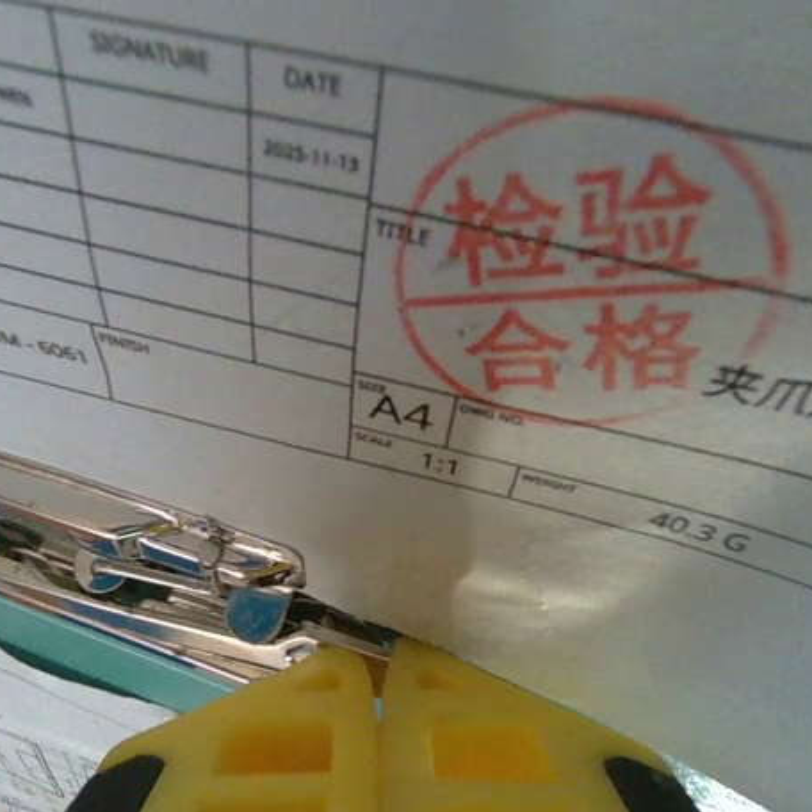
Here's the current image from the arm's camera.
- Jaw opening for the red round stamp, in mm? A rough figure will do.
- approx. 25 millimetres
